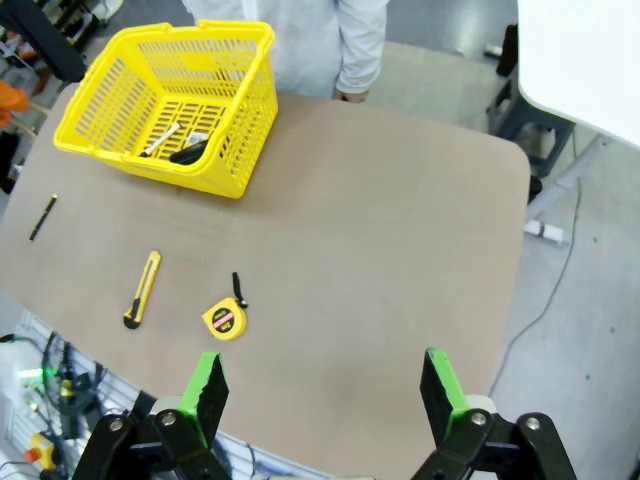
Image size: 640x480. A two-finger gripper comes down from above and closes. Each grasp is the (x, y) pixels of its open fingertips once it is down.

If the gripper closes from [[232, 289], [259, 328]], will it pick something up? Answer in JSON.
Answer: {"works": false, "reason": "slips"}

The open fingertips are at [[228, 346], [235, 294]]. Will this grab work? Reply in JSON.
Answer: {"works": true}

